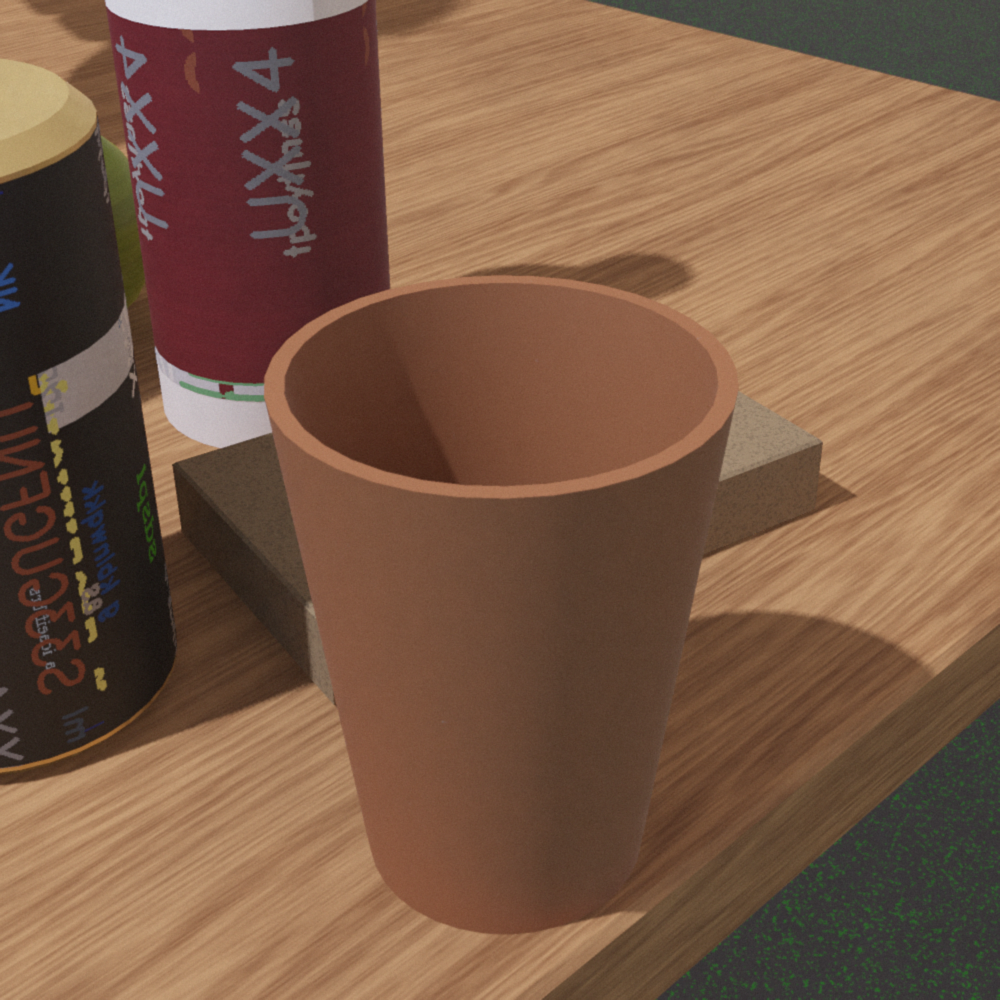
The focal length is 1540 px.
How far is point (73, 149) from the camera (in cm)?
25.1
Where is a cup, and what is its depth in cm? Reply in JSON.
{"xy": [502, 592], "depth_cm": 21.3}
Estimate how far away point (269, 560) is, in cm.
32.1
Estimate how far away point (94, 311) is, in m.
0.264
